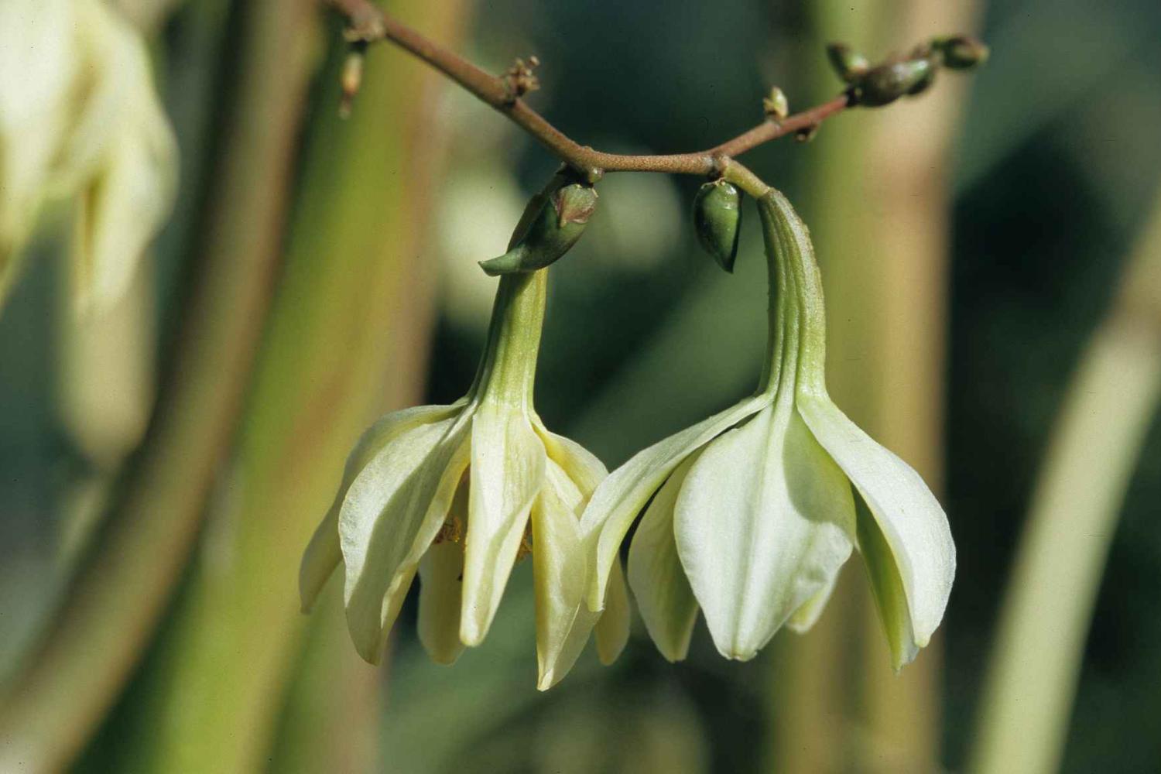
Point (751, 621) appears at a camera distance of 223 mm.
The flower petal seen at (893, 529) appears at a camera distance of 224 mm.
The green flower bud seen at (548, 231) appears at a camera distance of 217 mm.
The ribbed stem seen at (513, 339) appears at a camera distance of 244 mm.
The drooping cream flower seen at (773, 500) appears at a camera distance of 229 mm.
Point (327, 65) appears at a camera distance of 280 mm.
